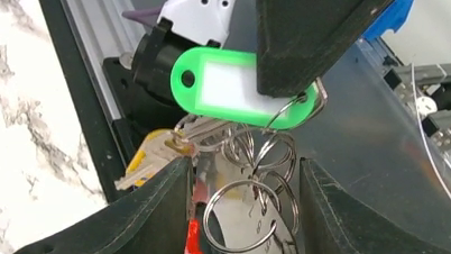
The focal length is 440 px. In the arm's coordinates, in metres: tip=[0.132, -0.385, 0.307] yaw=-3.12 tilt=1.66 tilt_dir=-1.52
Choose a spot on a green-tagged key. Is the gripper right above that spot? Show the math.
Green-tagged key: pixel (219, 93)
Going straight down, the gripper lands at: (244, 166)
Gap right in the image ≈ -0.016 m
Gap up in the image ≈ 0.012 m
Image right, in the arm's axes = (cos(yaw), sin(yaw)) = (cos(-3.12), sin(-3.12)) = (-1.000, -0.022)
Image up, in the arm's axes = (-sin(yaw), cos(yaw)) = (0.022, -1.000)
Move = gap right × image right + gap up × image up = -0.016 × (-1.000, -0.022) + 0.012 × (0.022, -1.000) = (0.016, -0.012) m
Target = tip + move = (0.132, -0.385) + (0.016, -0.012) = (0.148, -0.397) m
Distance to move = √(0.016² + (-0.012)²) = 0.02000 m
Lined up (within 0.02 m)? 0.02000 ≥ 0.02, so no
